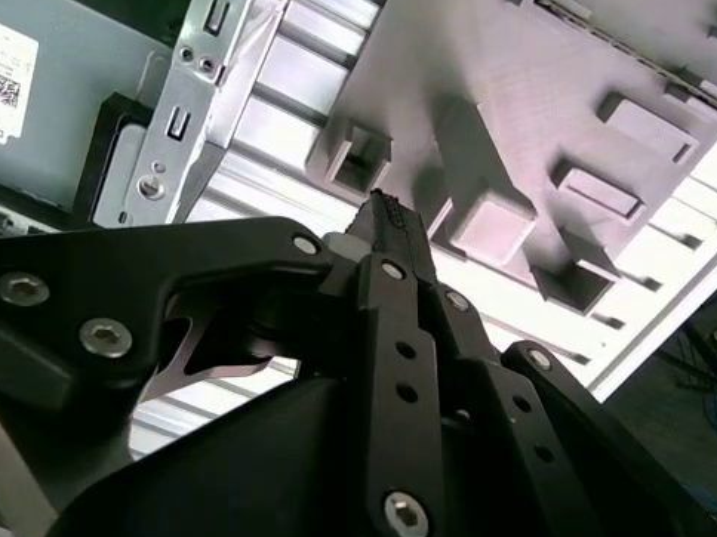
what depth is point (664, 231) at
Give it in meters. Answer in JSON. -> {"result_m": 0.403}
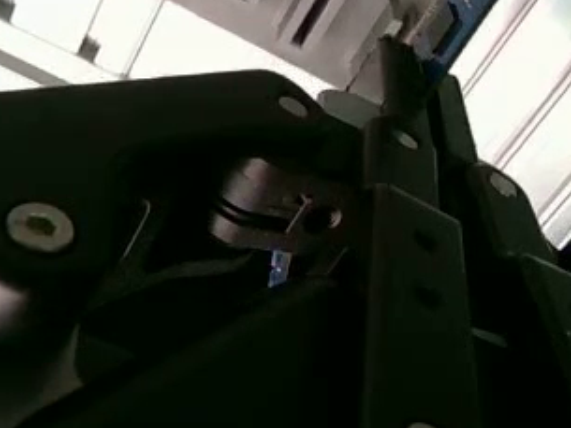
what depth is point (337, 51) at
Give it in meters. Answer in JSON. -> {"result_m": 0.326}
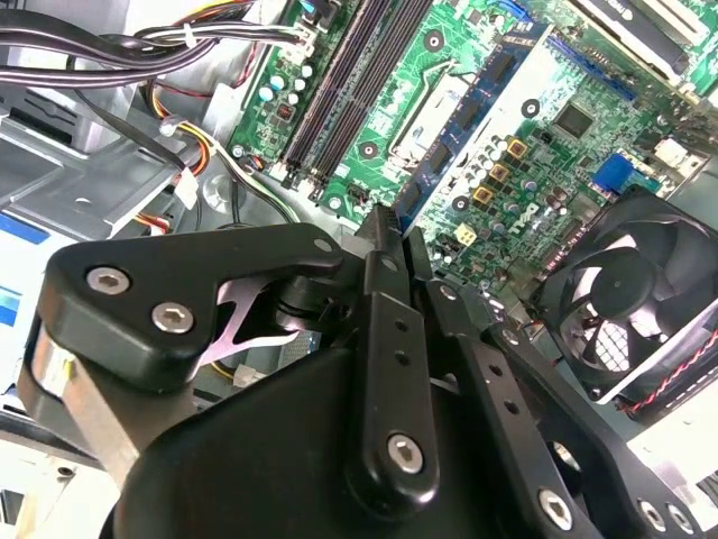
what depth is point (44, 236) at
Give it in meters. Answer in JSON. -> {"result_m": 0.155}
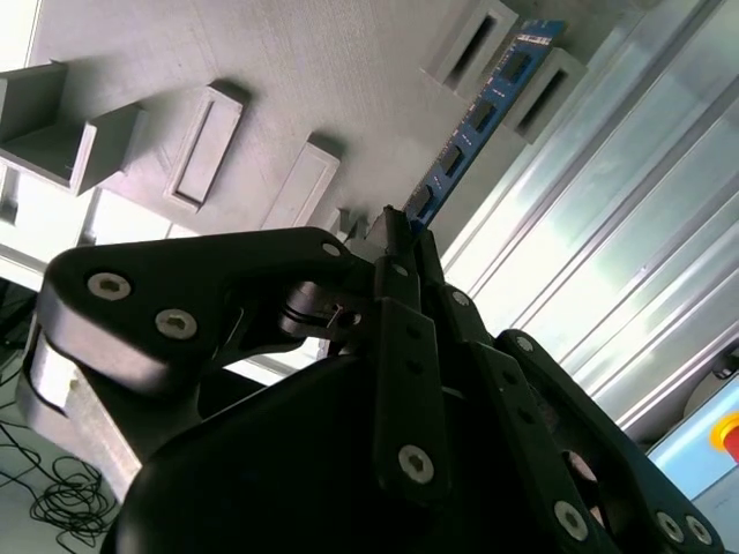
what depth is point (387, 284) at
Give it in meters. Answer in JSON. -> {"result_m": 0.111}
